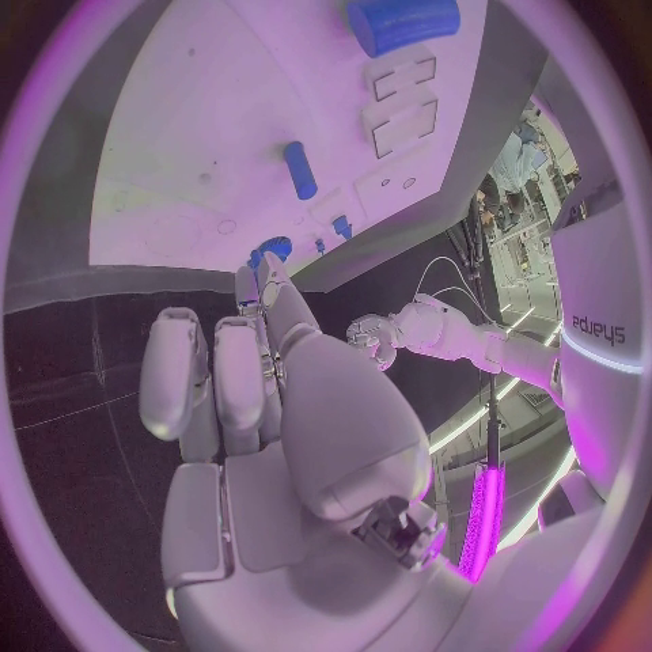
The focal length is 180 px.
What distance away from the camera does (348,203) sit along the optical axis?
243 mm

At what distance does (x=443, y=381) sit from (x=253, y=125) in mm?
1328

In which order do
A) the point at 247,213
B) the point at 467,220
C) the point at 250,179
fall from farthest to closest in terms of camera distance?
1. the point at 467,220
2. the point at 247,213
3. the point at 250,179

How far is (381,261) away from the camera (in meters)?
0.71

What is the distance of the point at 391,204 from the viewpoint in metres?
0.29

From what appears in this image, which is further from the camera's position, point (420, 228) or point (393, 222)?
point (420, 228)

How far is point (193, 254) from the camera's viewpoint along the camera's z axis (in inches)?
7.71

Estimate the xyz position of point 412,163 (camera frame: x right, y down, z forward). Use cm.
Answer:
(12.5, -17.4, 19.3)

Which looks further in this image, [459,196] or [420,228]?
[420,228]

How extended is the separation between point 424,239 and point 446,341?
1.404ft

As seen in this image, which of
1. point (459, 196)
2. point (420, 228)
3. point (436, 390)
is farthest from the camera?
point (436, 390)

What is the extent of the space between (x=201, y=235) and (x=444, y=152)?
33.8 cm

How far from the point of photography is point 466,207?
0.44 meters

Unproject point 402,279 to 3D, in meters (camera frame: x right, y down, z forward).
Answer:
(0.361, -0.159, 0.743)

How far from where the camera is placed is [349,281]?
83.4 cm

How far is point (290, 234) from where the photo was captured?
268mm

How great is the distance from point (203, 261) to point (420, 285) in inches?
30.92

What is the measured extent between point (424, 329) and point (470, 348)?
0.627ft

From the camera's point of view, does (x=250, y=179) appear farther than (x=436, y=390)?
No

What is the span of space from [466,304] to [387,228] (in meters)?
0.57

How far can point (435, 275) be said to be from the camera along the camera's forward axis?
691 millimetres

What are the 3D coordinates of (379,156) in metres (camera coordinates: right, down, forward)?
(0.060, -0.134, 0.149)

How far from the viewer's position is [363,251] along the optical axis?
0.51m
